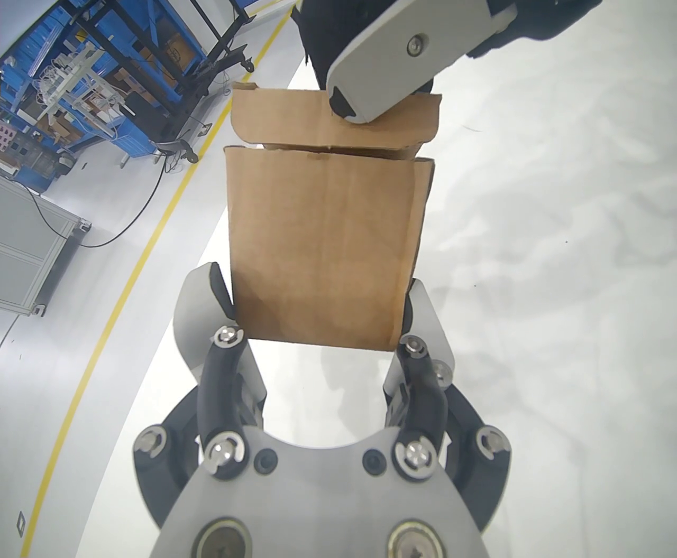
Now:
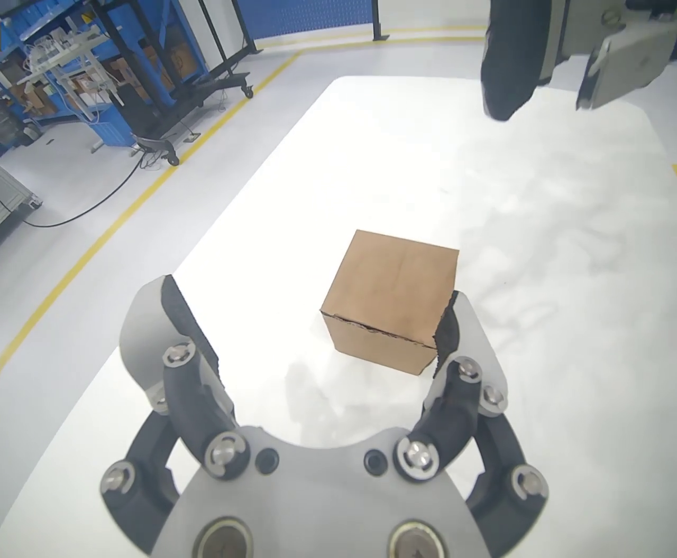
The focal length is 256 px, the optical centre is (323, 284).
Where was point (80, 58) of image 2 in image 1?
[85, 79]
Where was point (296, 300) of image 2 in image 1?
hidden
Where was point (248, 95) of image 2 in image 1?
[249, 69]
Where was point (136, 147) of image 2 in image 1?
[157, 152]
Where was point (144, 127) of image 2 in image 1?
[158, 131]
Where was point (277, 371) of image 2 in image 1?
[294, 378]
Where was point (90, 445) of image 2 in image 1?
hidden
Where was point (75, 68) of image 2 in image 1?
[84, 90]
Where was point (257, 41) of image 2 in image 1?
[247, 8]
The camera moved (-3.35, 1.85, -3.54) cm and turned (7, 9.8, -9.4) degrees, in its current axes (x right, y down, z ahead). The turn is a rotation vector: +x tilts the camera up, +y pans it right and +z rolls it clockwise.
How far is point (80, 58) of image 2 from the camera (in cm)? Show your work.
In image 1: (85, 79)
Lens distortion: too large to triangulate
Depth ≈ 171.9 cm
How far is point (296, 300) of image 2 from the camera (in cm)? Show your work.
In image 1: hidden, so can't triangulate
Depth ≈ 27.3 cm
